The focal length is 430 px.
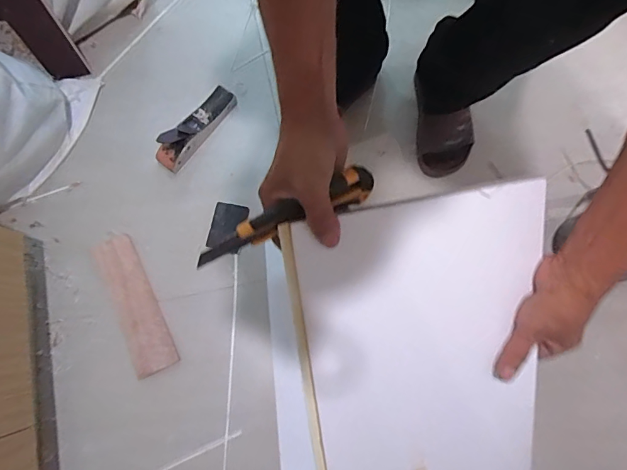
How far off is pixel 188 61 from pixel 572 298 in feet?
2.777

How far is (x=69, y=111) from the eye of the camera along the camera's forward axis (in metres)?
0.846

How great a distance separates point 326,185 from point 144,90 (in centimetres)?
72.1

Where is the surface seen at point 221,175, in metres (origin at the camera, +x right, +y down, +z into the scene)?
(-0.191, -0.122, 0.866)

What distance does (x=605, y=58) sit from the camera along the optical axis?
2.842ft

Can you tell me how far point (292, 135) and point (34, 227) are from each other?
2.336 feet

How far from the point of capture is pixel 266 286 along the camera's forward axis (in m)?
0.831

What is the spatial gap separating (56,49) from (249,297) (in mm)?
631

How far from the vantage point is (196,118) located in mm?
871

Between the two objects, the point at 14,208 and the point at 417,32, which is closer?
the point at 14,208

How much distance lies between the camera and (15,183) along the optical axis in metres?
0.791

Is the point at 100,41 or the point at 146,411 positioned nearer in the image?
the point at 146,411

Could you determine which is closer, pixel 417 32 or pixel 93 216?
pixel 93 216

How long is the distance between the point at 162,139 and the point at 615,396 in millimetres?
1022

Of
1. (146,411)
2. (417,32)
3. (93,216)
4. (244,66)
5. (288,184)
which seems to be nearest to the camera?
(288,184)

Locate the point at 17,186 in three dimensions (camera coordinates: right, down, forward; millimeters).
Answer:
(-585, -96, 800)

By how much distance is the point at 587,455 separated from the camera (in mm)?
886

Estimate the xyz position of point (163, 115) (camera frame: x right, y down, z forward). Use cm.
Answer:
(-32.1, -25.6, 89.1)

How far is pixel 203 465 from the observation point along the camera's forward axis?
2.432 feet

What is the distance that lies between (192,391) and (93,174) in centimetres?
48.7

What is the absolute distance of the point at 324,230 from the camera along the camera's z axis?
377 millimetres

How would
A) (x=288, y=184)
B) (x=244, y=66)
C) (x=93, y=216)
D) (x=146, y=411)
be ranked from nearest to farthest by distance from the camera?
(x=288, y=184) < (x=146, y=411) < (x=93, y=216) < (x=244, y=66)

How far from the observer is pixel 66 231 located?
2.696ft
